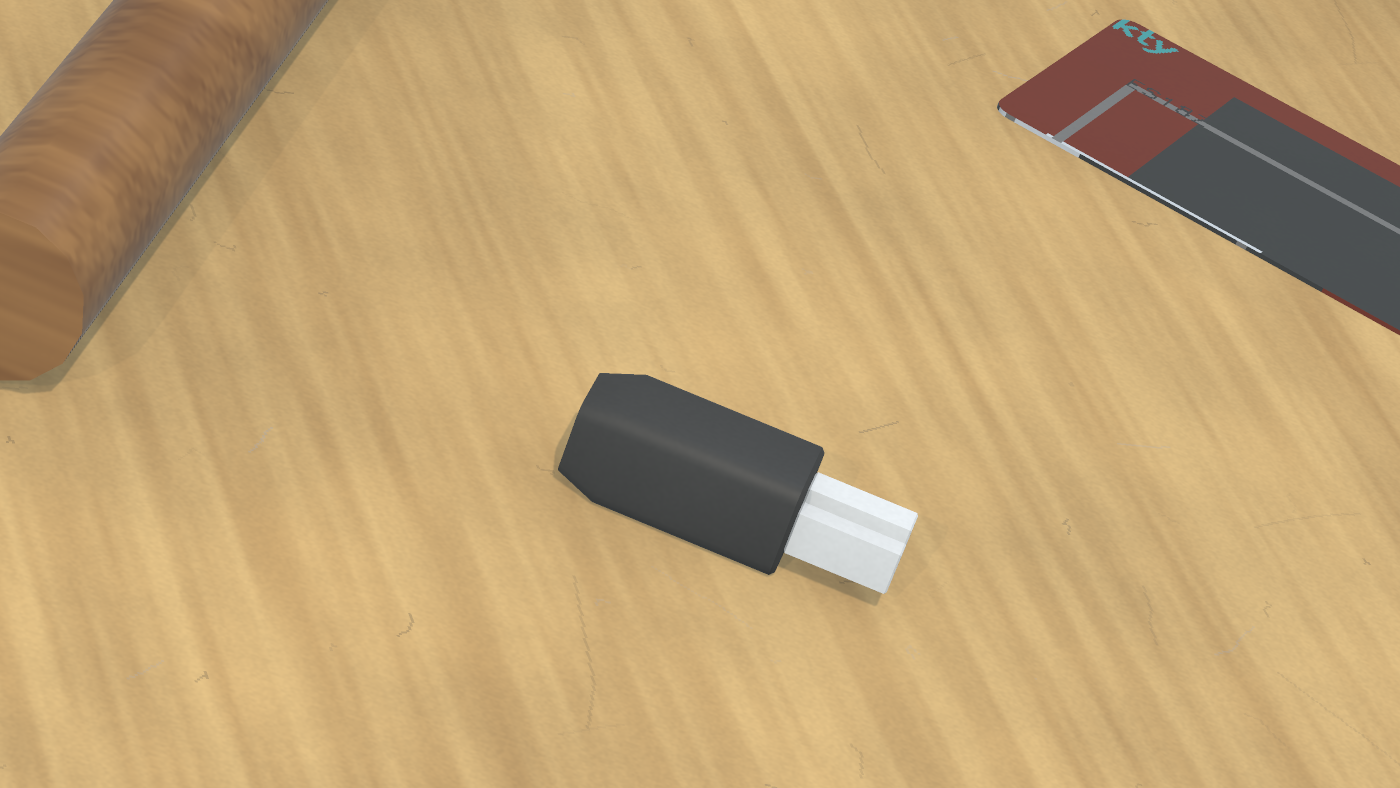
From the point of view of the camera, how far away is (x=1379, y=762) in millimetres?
665

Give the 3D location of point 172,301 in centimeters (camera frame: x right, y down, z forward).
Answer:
(-7.3, -1.3, 66.7)

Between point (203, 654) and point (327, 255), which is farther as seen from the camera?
point (327, 255)

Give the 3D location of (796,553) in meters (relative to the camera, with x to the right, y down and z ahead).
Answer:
(0.013, 0.022, 0.654)

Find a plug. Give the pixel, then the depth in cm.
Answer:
[727, 482], 65.0 cm

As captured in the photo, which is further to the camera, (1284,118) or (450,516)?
(1284,118)

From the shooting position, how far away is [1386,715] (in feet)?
2.218

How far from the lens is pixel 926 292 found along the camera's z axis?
73.6cm

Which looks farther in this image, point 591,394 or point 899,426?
point 899,426

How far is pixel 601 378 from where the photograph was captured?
65.9 cm

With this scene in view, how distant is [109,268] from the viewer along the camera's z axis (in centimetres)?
63.4

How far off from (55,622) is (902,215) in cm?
19.9

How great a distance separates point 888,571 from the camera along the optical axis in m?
0.652

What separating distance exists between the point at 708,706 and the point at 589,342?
0.083 m

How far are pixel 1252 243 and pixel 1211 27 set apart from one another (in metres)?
0.077

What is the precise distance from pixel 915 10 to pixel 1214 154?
5.6 cm

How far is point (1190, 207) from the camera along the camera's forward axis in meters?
0.785

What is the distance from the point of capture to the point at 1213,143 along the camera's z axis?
0.807 meters
